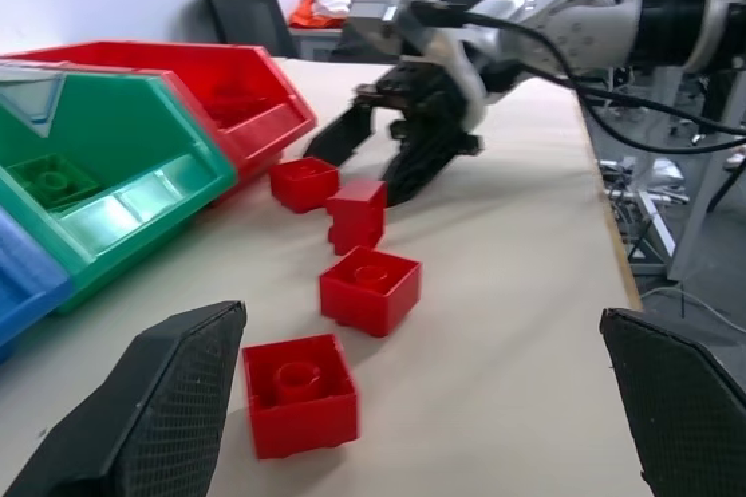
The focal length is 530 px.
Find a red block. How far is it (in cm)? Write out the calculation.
Pixel: (303, 395)
Edge pixels: (292, 341), (310, 449)
Span in pixels = sqrt((310 - 292)**2 + (449 - 341)**2) = 109 px
Actual span ~ 3.4 cm
Depth = focal length * actual span / span in pixels = 530 * 3.4 / 109 = 16.5 cm
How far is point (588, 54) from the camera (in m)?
0.328
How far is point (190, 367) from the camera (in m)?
0.075
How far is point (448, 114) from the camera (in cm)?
31.9
